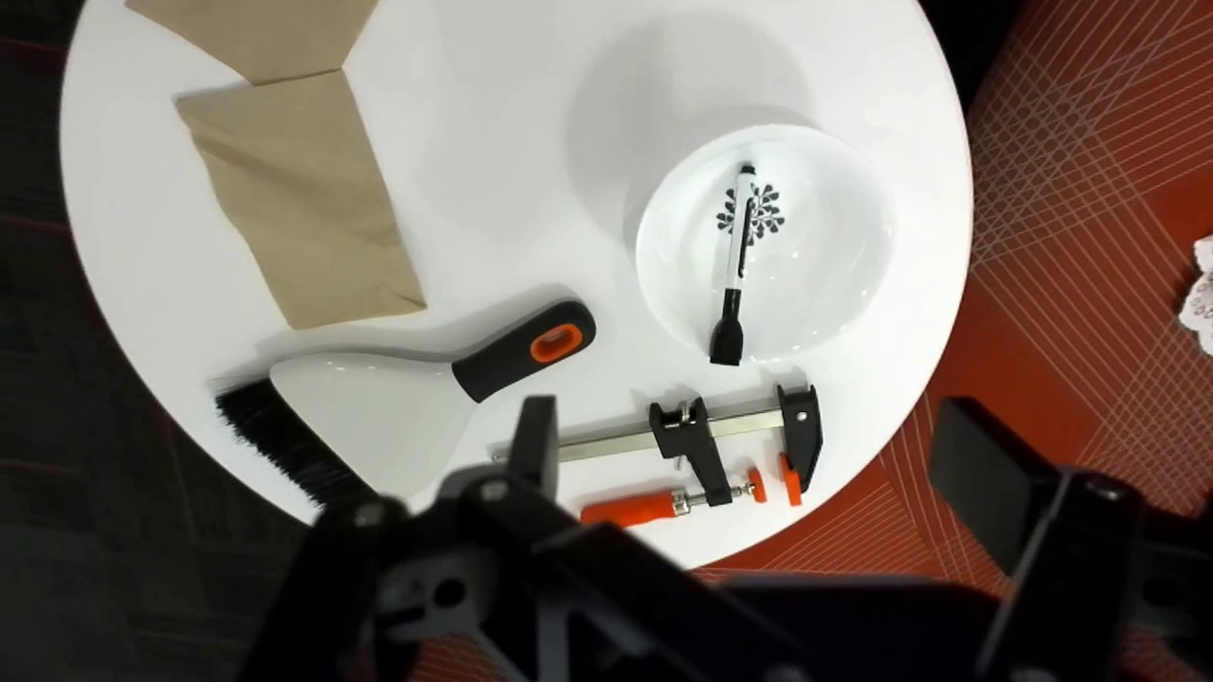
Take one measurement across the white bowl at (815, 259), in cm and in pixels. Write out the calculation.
Real span: about 14.5 cm
Edge pixels: (643, 295), (882, 192)
Span in pixels = sqrt((882 - 643)^2 + (295 - 192)^2) = 260 px
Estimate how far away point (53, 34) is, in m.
1.078
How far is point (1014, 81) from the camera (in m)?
0.725
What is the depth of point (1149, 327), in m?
0.802
